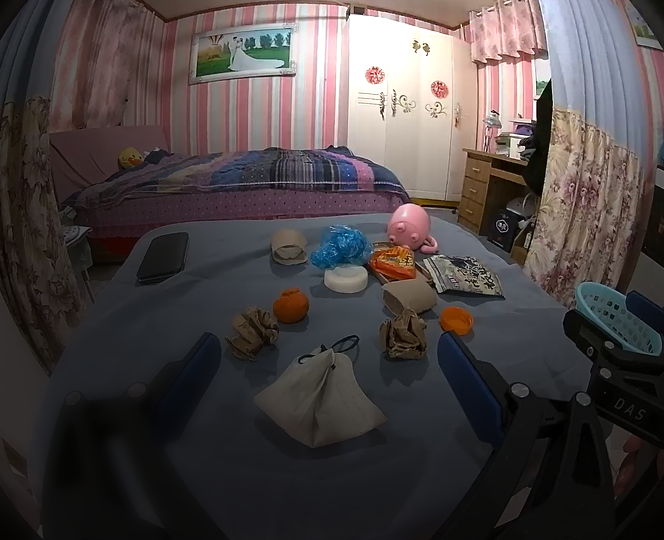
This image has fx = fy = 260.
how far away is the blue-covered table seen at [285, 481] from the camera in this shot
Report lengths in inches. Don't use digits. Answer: Five inches.
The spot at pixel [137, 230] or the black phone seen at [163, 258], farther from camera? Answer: The spot at pixel [137, 230].
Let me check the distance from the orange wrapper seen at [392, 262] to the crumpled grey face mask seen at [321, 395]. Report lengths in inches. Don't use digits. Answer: Nine inches.
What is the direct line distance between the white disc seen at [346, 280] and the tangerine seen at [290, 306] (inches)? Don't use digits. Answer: Four inches.
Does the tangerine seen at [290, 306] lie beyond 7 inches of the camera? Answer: Yes.
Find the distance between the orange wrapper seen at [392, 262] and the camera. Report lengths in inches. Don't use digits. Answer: Fifteen inches.
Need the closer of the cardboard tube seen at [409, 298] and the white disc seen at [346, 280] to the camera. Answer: The cardboard tube.
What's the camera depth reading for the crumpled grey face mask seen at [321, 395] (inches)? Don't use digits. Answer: Seven inches.
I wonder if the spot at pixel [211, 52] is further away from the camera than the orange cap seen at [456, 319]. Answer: Yes.
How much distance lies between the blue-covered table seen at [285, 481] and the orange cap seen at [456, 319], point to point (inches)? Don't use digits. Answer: Ten inches.
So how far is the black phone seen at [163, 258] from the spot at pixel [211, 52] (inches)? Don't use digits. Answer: One hundred thirty-one inches.
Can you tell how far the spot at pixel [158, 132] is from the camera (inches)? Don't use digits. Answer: Ninety-three inches.
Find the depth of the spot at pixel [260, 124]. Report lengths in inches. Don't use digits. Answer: One hundred seven inches.
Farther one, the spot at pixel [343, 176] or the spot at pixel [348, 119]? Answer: The spot at pixel [348, 119].
